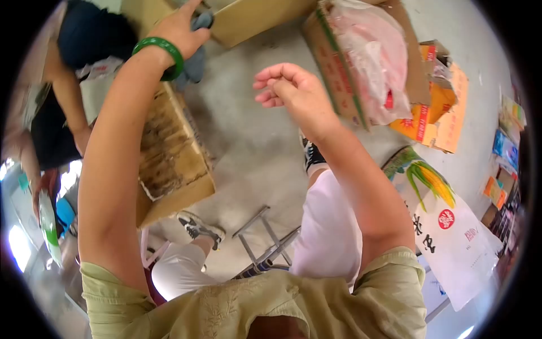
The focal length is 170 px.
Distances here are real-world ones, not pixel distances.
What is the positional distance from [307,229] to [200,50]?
1.227 feet

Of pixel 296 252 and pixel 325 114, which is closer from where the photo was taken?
pixel 325 114

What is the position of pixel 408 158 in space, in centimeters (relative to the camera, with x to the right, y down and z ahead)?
(58.2, -4.6, 53.1)

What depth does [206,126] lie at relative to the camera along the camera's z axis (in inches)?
23.14

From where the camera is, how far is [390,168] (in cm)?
58.3

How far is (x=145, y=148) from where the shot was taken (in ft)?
1.760

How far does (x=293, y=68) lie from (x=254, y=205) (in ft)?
2.068

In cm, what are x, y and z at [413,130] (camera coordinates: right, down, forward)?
(48.7, -13.0, 40.6)

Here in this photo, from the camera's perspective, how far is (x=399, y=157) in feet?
1.892

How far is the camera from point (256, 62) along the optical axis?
48.7 cm

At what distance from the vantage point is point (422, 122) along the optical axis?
1.168ft

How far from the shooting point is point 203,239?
70.6 cm

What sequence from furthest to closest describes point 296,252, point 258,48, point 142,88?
point 258,48, point 296,252, point 142,88

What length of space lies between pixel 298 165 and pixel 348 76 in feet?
1.356

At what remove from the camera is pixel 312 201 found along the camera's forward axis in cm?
40.1

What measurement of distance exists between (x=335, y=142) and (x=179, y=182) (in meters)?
0.596

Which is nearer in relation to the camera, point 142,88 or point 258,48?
point 142,88

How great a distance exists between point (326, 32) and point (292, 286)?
18.58 inches

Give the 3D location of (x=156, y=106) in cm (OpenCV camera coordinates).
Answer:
(-39.1, -22.5, 50.3)

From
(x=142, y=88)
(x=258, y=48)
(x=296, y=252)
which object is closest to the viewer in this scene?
(x=142, y=88)

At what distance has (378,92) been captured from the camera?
0.843 ft

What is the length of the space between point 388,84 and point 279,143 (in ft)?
1.384
